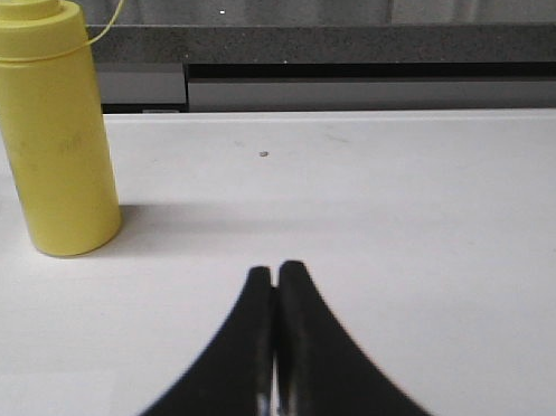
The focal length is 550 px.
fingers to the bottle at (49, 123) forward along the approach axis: 21.8 cm.
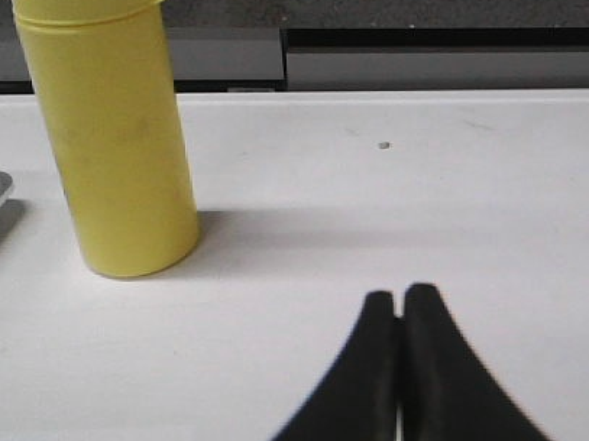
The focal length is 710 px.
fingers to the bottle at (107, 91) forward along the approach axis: 21.7 cm.
